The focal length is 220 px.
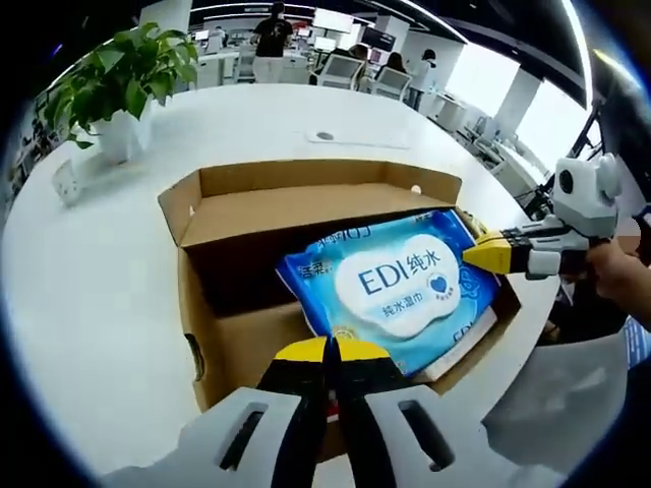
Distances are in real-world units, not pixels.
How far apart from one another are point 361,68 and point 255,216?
2.749 m

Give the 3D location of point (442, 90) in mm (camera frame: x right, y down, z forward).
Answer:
(2657, -3646, 3741)

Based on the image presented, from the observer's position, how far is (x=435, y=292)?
5.78 inches

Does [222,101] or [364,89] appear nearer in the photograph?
[222,101]

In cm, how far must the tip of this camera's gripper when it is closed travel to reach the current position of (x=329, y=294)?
2.0

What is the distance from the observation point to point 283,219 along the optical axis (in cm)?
17.2

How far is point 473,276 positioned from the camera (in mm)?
161

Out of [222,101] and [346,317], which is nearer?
[346,317]

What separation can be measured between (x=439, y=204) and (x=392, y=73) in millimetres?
3148

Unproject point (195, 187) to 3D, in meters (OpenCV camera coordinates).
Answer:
(-0.159, -0.063, 0.207)

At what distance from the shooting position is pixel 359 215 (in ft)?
0.603

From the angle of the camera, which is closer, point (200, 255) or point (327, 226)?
point (200, 255)

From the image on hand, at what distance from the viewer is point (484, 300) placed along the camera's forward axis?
150 millimetres

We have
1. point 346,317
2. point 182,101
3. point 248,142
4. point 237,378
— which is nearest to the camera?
point 346,317

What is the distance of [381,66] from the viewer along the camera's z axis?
7.375 ft

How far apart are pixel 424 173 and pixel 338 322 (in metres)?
0.253

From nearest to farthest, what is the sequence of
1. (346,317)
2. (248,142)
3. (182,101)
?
(346,317) < (248,142) < (182,101)

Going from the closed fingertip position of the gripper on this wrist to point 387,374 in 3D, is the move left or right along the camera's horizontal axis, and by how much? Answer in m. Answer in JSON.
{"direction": "right", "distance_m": 0.023}

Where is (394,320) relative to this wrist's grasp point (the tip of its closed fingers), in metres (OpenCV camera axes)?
(0.043, 0.001, 0.007)

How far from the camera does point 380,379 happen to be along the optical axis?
0.067m

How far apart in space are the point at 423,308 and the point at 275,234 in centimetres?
12.1

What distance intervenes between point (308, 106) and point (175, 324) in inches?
26.08

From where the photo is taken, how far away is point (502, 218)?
45.5 centimetres

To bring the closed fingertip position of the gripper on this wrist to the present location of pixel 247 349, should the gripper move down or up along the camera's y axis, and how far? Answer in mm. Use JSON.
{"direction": "down", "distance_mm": 49}

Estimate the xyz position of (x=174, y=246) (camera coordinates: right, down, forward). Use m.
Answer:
(-0.194, 0.006, 0.212)

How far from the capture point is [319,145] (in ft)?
1.368

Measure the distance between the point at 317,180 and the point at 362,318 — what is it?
23.0 centimetres
